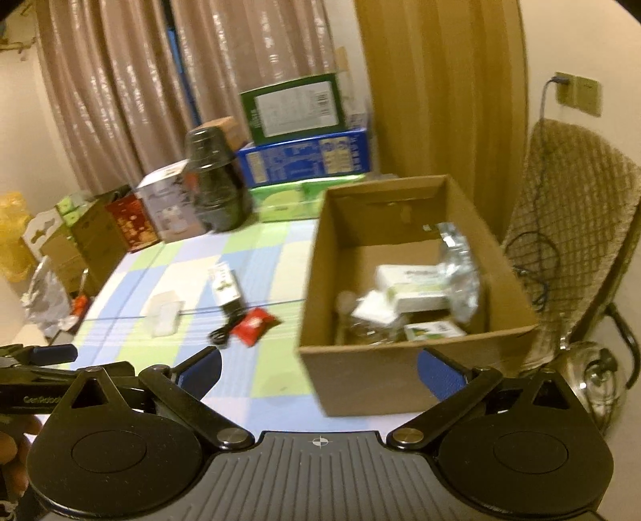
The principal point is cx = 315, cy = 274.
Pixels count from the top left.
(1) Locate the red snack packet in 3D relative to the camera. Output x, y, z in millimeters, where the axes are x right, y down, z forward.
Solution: (-90, 63, 428)
